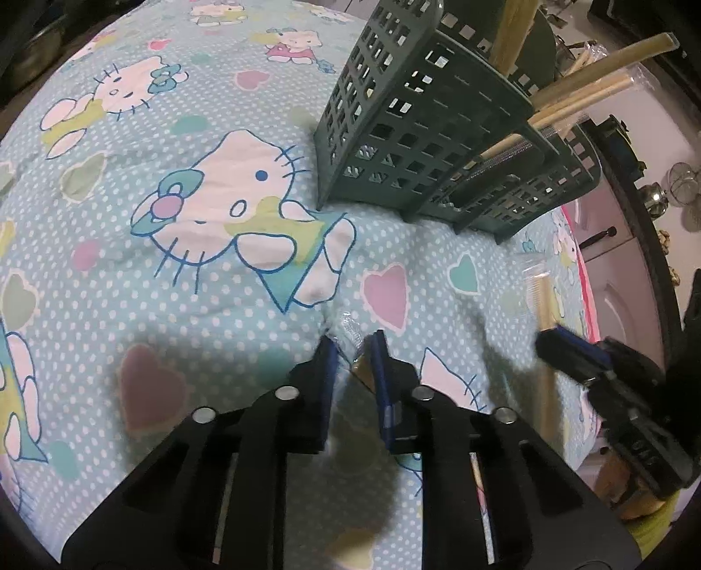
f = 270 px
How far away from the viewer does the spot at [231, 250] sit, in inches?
Its depth is about 4.3 inches.
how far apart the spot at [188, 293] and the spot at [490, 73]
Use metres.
Close to 0.146 metres.
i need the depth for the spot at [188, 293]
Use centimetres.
Close to 9.5 centimetres.
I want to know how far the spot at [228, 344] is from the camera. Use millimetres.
I'd say 96 millimetres.
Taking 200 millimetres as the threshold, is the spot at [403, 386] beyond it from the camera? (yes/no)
no
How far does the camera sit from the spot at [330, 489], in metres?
Somewhere near 0.091 metres.
